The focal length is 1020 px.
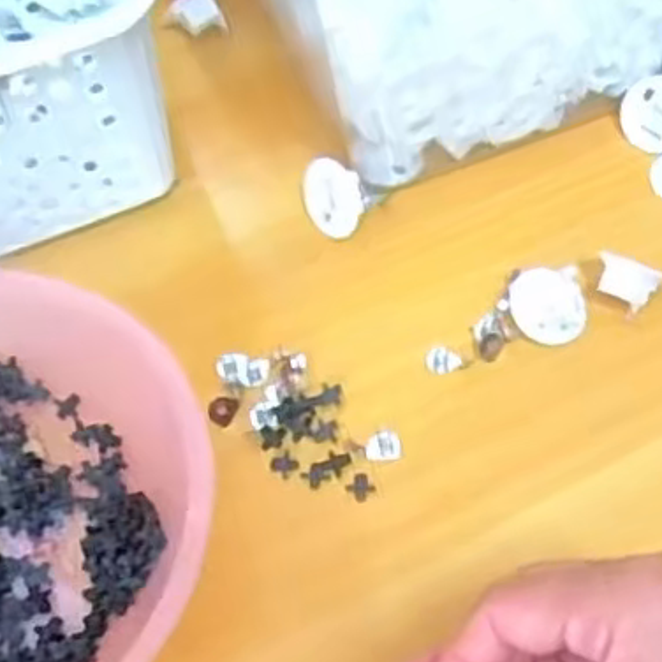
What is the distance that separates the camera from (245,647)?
1.174ft

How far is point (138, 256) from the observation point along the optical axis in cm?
44.0

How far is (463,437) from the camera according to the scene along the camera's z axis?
39.1cm

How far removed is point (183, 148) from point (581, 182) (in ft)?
0.598

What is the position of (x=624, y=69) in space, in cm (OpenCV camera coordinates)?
(13.0, -11.6, 44.8)

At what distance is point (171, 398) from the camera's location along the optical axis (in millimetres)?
366

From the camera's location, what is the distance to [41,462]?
0.394m

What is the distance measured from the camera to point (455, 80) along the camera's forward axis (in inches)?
16.49

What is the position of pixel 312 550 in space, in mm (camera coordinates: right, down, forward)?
(-7, 81, 373)

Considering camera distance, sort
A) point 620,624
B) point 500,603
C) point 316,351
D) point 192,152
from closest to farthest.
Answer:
point 620,624, point 500,603, point 316,351, point 192,152

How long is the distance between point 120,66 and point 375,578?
0.209 meters

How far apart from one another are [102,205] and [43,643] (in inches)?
7.28

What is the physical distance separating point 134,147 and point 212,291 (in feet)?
0.214

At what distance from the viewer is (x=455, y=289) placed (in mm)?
434

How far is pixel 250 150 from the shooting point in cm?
47.2

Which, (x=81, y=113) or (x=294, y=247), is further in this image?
(x=294, y=247)

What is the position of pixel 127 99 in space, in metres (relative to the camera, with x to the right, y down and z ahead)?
(-0.076, -0.087, 0.397)

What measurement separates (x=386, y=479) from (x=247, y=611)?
0.232 ft

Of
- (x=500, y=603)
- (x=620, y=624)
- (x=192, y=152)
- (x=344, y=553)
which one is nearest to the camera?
(x=620, y=624)

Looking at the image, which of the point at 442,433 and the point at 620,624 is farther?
the point at 442,433

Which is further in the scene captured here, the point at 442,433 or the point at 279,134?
the point at 279,134

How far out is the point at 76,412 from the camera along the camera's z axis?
0.404m

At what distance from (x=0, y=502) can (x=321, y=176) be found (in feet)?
0.598
